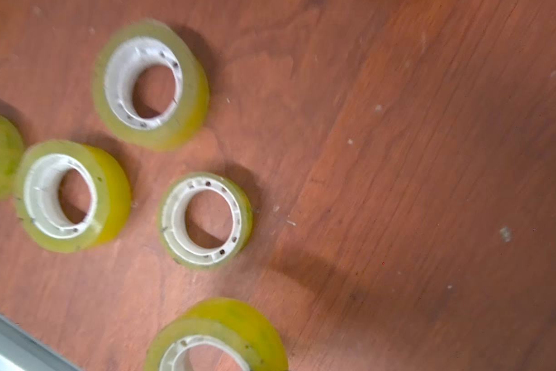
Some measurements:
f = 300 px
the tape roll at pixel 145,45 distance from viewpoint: 13 cm
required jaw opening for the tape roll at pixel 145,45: 5 cm
